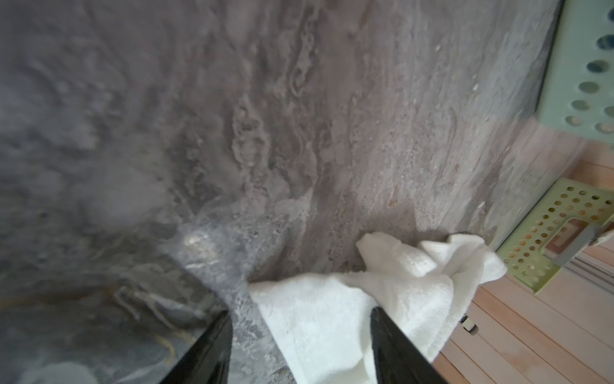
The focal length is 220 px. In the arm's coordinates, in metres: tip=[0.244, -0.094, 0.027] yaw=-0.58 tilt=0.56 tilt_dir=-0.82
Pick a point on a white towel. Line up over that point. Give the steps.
White towel: pixel (301, 322)
Where the gripper would land: (280, 289)
Error right in the image ≈ 0.005 m
Error up in the image ≈ -0.013 m
Image right, in the arm's axes = (cos(yaw), sin(yaw)) = (cos(-0.58), sin(-0.58)) = (0.836, -0.548)
Image up, in the arm's axes = (-sin(yaw), cos(yaw)) = (0.548, 0.836)
Move = error right * image right + error up * image up = 0.005 * (0.836, -0.548) + (-0.013) * (0.548, 0.836) = (-0.003, -0.014) m
New position = tip + move = (0.244, -0.094) + (-0.003, -0.014) = (0.241, -0.108) m
Distance to move = sqrt((-0.003)^2 + (-0.014)^2) = 0.014 m
Lined up to begin with (within 0.02 m)? 0.014 < 0.02, so yes
